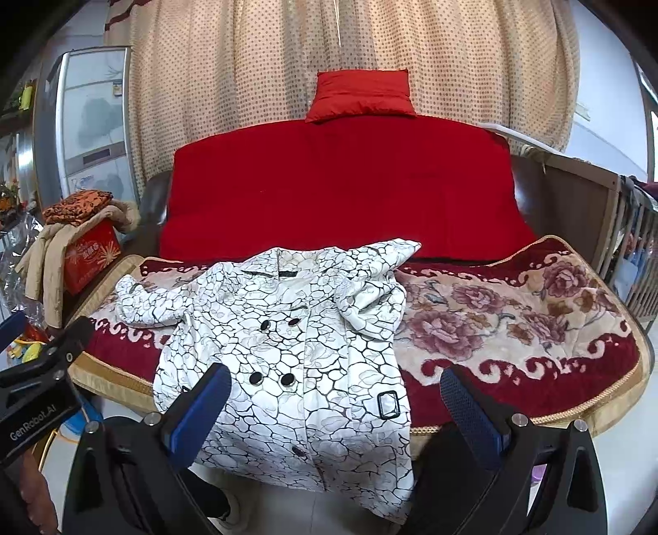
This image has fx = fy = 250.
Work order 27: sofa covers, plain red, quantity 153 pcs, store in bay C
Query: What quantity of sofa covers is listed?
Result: 153 pcs
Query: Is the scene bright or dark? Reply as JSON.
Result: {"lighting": "bright"}
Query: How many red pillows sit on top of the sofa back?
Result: There is one red pillow on top of the sofa back.
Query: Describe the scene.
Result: A white jacket with a black crackle pattern is spread out on a sofa covered with red and floral fabric. Patterned beige curtains hang behind it, with a stack of items on the left and a metal rack on the right. Black gripper jaws with blue pads reach in from the bottom.
Query: Could you check which is nearer to the camera, the floral blanket @ (514, 313) or pixel (529, 196)?
Result: the floral blanket @ (514, 313)
Query: Looking at this photo, what's the depth of pixel (284, 312)?
Result: around 19.4 inches
